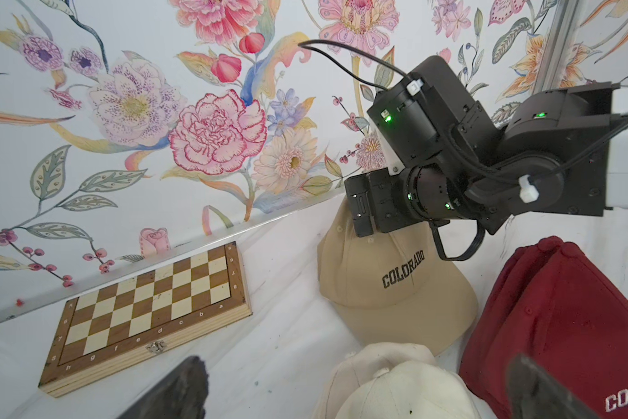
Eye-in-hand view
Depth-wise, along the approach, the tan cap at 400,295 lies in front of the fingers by 259 mm.
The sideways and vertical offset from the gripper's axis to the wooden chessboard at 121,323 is 311 mm left and 229 mm down.
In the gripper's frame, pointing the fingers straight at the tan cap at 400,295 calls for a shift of 58 mm right and 211 mm down.
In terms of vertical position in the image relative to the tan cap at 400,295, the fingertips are further down.
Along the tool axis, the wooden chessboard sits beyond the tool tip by 228 mm.
